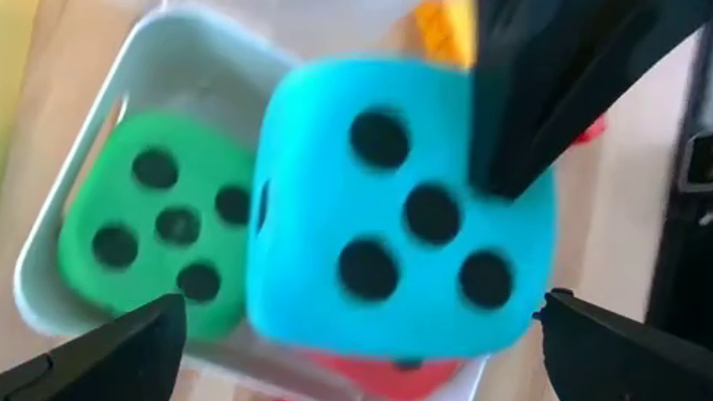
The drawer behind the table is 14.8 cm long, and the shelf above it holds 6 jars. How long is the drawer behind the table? The drawer is 14.8 cm long.
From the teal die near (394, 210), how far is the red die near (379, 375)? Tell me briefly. It's about 101 mm.
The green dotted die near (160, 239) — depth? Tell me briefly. Approximately 175 mm.
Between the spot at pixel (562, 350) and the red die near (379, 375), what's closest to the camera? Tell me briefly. Pretty sure it's the spot at pixel (562, 350).
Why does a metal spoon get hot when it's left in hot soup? Metal conducts heat well, so heat from the soup travels along the spoon.
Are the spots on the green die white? No, they're black.
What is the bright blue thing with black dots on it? It is a large toy die with rounded corners.
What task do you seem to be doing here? You seem to be moving colourful dice into or out of a pale container.
